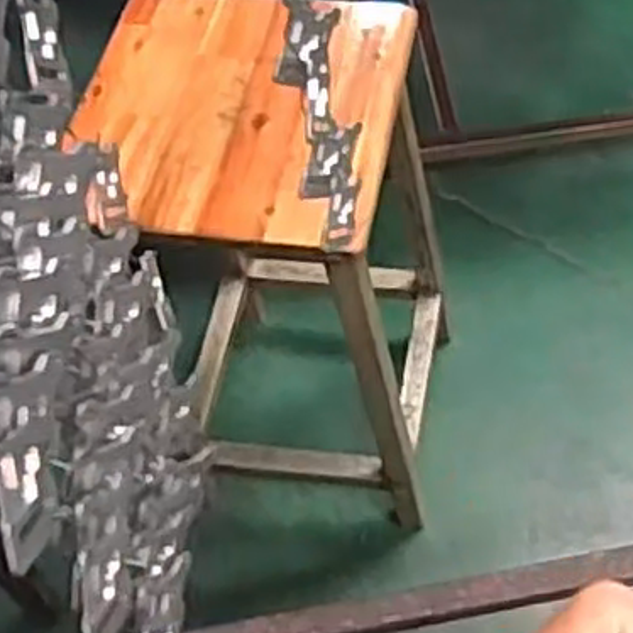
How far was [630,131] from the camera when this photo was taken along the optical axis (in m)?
1.688

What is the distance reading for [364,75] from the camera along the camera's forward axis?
0.990m

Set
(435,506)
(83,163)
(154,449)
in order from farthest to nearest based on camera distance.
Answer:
(435,506), (154,449), (83,163)

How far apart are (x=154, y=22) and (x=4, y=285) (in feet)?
2.444

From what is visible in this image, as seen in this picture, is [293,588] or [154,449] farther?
[293,588]

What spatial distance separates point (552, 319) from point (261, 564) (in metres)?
0.530

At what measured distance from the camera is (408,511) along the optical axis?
1.391 meters

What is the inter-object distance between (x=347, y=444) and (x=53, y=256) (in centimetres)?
107.1

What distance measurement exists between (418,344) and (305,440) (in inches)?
8.57

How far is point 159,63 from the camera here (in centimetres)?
104.0

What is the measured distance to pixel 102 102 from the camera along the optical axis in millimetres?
1024

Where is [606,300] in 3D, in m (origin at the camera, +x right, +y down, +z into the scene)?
(0.433, -0.022, 1.558)

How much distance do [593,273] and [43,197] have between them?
1273 millimetres

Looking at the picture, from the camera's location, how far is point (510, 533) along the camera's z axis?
136.1cm

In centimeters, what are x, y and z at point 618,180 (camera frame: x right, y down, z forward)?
(48.4, -21.7, 165.9)

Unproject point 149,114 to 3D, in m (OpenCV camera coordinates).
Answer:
(-0.154, -0.189, 1.008)

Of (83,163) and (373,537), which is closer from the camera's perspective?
(83,163)

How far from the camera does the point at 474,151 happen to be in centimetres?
167.7

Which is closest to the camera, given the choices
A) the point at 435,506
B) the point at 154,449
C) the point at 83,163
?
the point at 83,163

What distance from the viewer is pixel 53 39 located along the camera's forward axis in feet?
1.553

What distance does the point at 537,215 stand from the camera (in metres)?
1.647

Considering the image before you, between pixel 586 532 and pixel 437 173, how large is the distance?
0.621m
